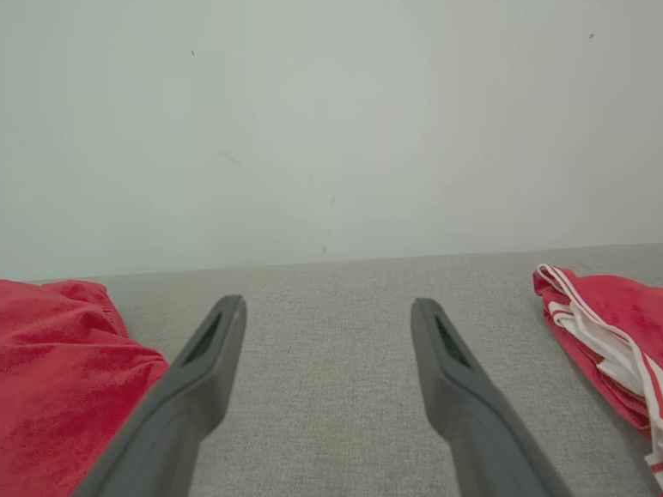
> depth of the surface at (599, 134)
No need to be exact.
61 cm
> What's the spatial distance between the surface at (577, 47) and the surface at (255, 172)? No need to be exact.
50 cm
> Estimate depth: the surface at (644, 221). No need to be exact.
66 cm
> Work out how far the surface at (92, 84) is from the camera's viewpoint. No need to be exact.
65 cm
